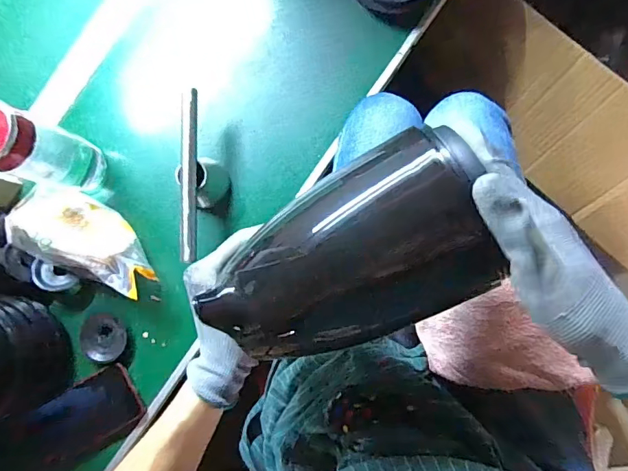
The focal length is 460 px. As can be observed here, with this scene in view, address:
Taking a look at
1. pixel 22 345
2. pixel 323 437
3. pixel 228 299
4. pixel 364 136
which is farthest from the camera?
pixel 22 345

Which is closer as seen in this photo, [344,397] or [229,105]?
[344,397]

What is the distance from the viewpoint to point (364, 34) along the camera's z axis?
0.60m

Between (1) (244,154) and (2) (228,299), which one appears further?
(1) (244,154)

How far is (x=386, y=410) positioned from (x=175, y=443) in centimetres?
19.4

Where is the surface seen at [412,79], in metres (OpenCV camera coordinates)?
(0.157, -0.247, 0.733)

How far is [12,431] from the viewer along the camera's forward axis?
598mm

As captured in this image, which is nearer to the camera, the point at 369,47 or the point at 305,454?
the point at 305,454

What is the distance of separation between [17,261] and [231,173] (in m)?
0.28

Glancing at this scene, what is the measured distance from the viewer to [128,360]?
575 mm

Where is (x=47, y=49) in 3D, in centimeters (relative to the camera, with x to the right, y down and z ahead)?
(-41.9, -29.3, 72.7)

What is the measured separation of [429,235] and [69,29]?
71.6cm

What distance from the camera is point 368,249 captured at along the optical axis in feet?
1.15

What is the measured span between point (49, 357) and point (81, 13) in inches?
21.52

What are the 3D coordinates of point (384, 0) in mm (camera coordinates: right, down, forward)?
(84, -278, 545)

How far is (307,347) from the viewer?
354 mm

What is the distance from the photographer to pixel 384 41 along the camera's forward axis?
59.3 cm

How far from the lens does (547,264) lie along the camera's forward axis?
0.857ft

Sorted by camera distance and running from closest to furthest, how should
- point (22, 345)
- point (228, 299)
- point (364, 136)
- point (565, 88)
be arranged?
point (228, 299) → point (364, 136) → point (22, 345) → point (565, 88)

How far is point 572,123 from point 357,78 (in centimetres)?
31.9

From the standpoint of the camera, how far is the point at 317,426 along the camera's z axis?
0.46m

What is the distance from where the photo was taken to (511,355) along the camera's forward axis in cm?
44.0

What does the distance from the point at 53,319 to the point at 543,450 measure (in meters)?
0.60
